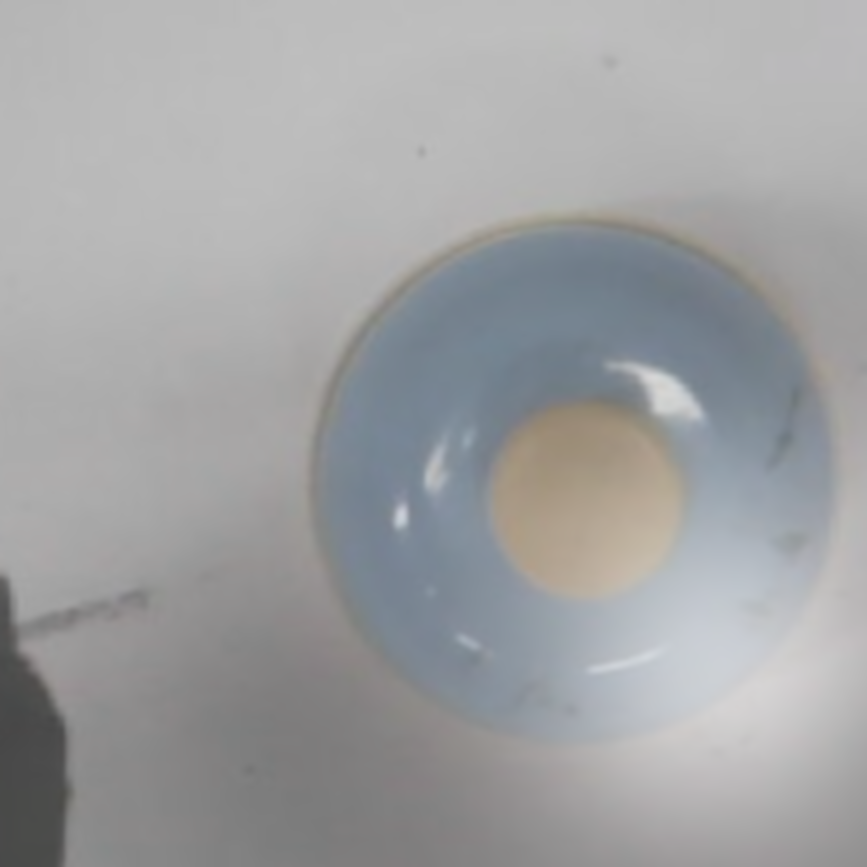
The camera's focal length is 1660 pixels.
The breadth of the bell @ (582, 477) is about 2 inches.
